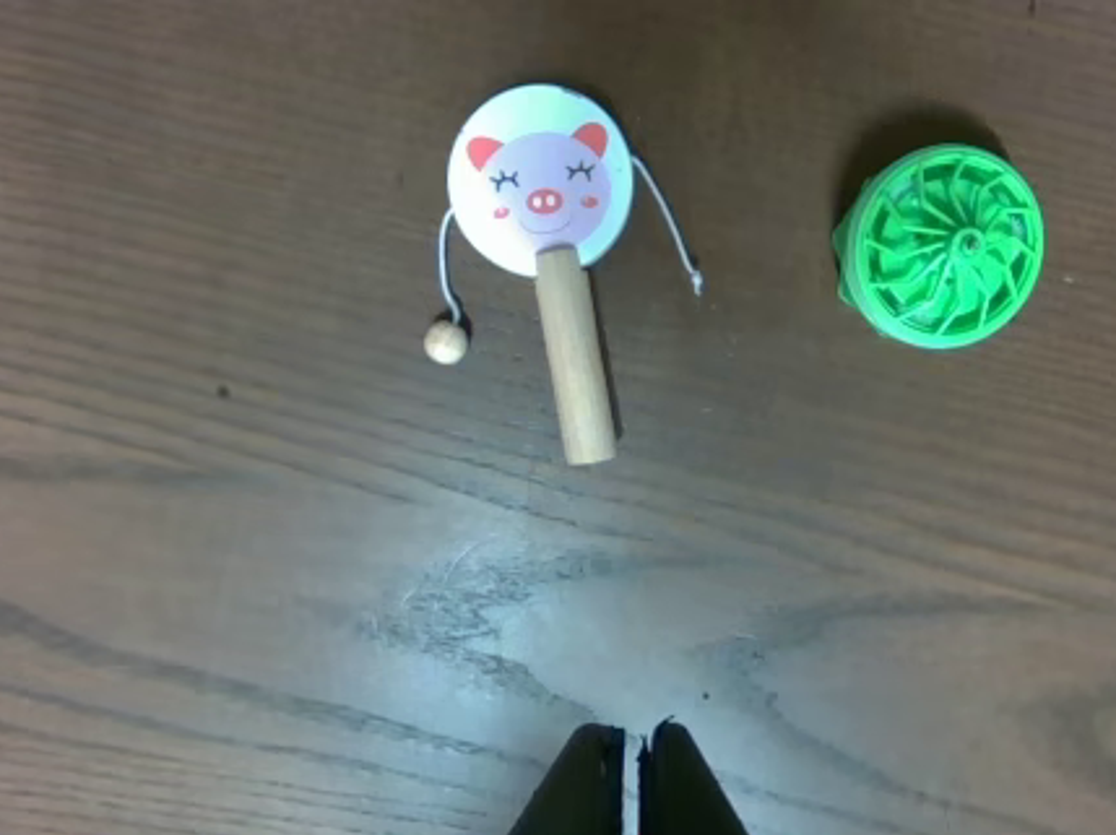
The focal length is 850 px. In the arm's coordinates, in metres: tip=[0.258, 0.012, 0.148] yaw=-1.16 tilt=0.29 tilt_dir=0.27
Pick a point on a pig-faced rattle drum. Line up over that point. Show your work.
Pig-faced rattle drum: pixel (544, 167)
Spot straight below the gripper: (593, 489)
Error right in the image ≈ -0.013 m
Error up in the image ≈ 0.090 m
Image right, in the arm's axes = (cos(yaw), sin(yaw)) = (cos(-1.16), sin(-1.16)) = (0.399, -0.917)
Image up, in the arm's axes = (-sin(yaw), cos(yaw)) = (0.917, 0.399)
Move = error right × image right + error up × image up = -0.013 × (0.399, -0.917) + 0.090 × (0.917, 0.399) = (0.077, 0.048) m
New position = tip + move = (0.258, 0.012) + (0.077, 0.048) = (0.335, 0.060) m
Length of the move = √(0.077² + 0.048²) = 0.091 m
Already lined up (within 0.02 m)? 0.091 ≥ 0.02, so no
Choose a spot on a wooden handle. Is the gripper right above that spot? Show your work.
Wooden handle: pixel (563, 277)
Spot straight below the gripper: (593, 489)
Error right in the image ≈ -0.009 m
Error up in the image ≈ 0.062 m
Image right, in the arm's axes = (cos(yaw), sin(yaw)) = (cos(-1.16), sin(-1.16)) = (0.399, -0.917)
Image up, in the arm's axes = (-sin(yaw), cos(yaw)) = (0.917, 0.399)
Move = error right × image right + error up × image up = -0.009 × (0.399, -0.917) + 0.062 × (0.917, 0.399) = (0.053, 0.033) m
New position = tip + move = (0.258, 0.012) + (0.053, 0.033) = (0.311, 0.045) m
Length of the move = √(0.053² + 0.033²) = 0.062 m
Lined up (within 0.02 m)? 0.062 ≥ 0.02, so no
